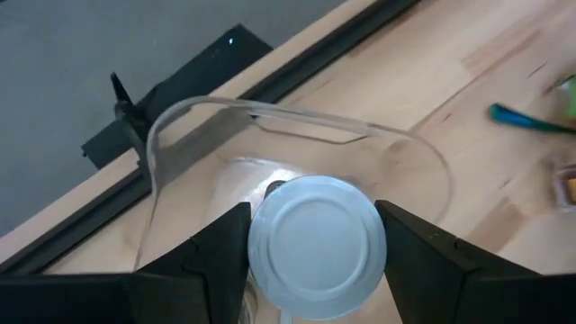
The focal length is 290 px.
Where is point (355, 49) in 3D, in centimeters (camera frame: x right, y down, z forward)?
(6.5, -11.5, 28.9)

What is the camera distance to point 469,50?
289 millimetres

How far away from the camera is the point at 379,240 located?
9.0cm

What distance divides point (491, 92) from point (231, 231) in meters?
0.307

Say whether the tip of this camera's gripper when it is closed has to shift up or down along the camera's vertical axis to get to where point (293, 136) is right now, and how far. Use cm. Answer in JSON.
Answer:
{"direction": "up", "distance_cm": 4.6}

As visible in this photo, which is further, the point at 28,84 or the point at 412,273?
the point at 28,84

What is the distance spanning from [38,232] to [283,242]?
0.920 feet

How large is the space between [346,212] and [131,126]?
21.1 cm

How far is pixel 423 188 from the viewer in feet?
0.871

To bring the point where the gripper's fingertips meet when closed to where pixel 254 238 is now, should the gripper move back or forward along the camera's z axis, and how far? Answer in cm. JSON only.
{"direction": "back", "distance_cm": 2.0}

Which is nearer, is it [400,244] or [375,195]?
[400,244]

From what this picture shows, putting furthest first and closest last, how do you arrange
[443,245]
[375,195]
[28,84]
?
[28,84] → [375,195] → [443,245]

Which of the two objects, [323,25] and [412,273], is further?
[323,25]

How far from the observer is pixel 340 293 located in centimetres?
8.6

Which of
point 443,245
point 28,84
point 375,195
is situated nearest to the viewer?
point 443,245

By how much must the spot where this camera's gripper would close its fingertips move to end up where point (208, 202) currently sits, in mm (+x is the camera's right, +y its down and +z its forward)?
(-84, 14, 154)

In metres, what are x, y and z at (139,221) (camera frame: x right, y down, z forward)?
(-0.135, 0.051, 0.260)

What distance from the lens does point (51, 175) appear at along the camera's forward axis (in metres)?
1.127

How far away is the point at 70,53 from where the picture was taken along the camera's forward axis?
1.221 m

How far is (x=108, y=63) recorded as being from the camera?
1209 millimetres

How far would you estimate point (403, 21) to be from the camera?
0.967 feet

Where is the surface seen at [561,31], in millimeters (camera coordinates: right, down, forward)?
(275, -136, 293)

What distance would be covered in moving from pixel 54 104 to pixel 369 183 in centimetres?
141.0

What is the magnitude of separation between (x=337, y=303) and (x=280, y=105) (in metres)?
0.218

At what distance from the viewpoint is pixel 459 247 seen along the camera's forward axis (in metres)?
0.069

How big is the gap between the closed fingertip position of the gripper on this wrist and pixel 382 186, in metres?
0.173

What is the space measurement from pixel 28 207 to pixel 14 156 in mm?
219
